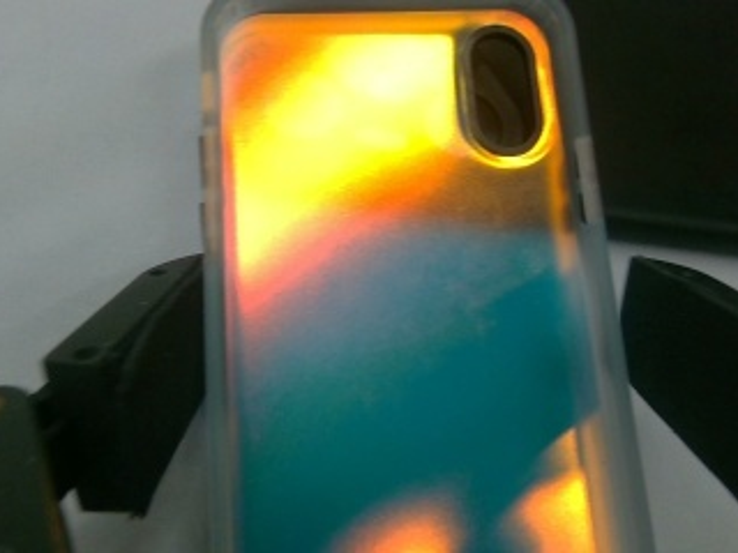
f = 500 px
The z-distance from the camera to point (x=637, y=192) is 11 cm.
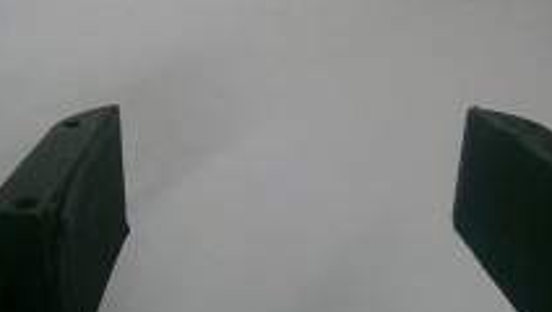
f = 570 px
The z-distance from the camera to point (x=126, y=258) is 14 cm.
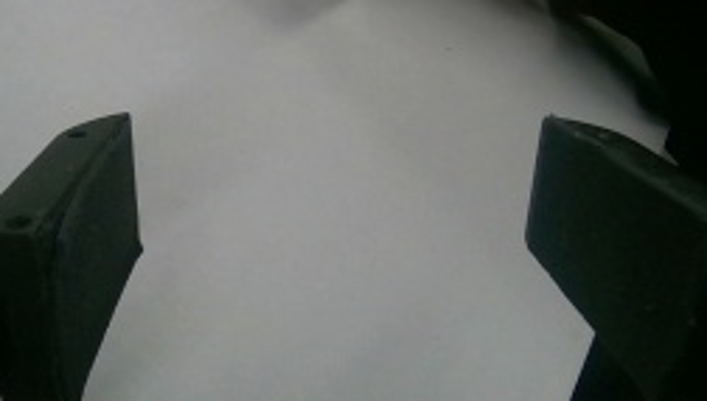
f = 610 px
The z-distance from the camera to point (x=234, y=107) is 19 cm.
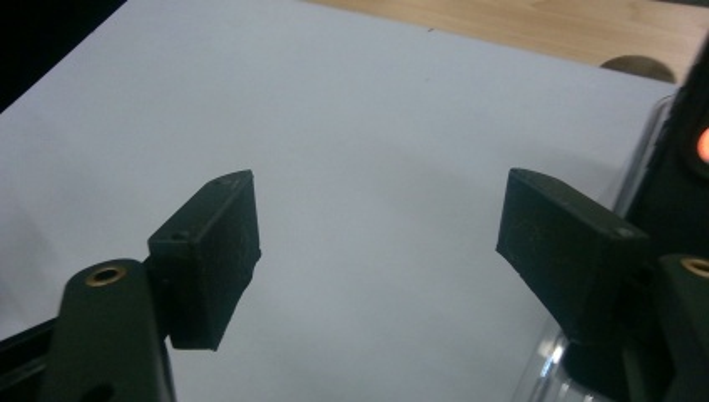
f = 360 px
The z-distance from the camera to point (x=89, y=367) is 5 cm.
